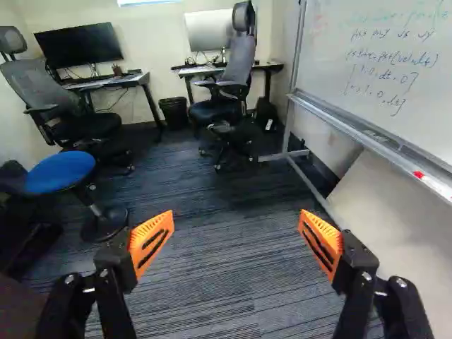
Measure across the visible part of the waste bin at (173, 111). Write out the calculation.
Physical size ≈ 43.7 cm
Edges: (172, 98), (176, 130)
Size in the image = √((176 − 172)² + (130 − 98)²) = 32 px
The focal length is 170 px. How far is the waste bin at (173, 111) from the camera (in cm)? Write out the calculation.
Depth = focal length × physical size / size in the image = 170 × 43.7 / 32 = 232.2 cm
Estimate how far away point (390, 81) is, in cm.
60.7
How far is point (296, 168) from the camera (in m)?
1.50
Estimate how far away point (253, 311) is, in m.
0.82
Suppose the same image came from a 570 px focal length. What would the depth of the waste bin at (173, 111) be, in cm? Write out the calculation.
Depth = focal length × physical size / size in the image = 570 × 43.7 / 32 = 778.4 cm
